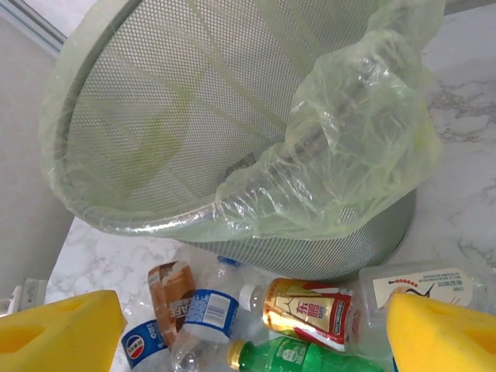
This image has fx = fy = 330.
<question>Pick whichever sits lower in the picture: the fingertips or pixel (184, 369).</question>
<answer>pixel (184, 369)</answer>
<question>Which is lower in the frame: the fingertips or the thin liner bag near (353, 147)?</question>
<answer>the fingertips</answer>
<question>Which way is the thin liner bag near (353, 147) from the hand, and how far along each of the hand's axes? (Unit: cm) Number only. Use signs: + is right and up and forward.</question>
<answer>+3.8, +3.1, +5.4</answer>
